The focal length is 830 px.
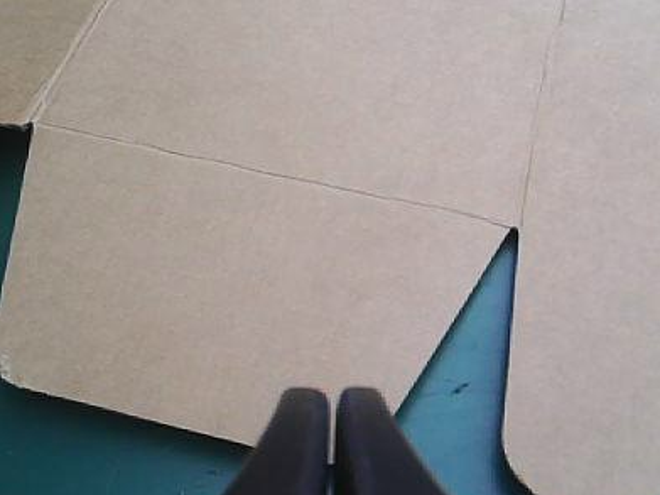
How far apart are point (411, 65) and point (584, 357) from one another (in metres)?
0.13

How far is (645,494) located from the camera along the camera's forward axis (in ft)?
0.76

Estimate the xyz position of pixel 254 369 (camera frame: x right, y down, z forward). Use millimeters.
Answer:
(-23, 37, 254)

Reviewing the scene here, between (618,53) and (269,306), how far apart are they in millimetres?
169

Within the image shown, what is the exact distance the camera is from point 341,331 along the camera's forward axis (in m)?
0.26

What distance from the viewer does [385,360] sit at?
0.26m

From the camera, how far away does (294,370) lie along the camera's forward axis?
0.25m

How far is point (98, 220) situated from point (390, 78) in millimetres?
121

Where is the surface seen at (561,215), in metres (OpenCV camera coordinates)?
(0.078, -0.011, 0.282)

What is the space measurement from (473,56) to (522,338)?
0.395 feet

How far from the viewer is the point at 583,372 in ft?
0.82

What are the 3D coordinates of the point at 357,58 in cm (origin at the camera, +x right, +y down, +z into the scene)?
(1.1, -7.4, 32.4)

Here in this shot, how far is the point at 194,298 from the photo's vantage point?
269 millimetres

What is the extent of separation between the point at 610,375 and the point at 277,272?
10.7cm

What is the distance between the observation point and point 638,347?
0.834 feet

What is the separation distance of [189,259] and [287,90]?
0.266 feet

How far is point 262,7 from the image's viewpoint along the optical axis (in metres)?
0.34

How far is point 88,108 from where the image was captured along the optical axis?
1.025 ft
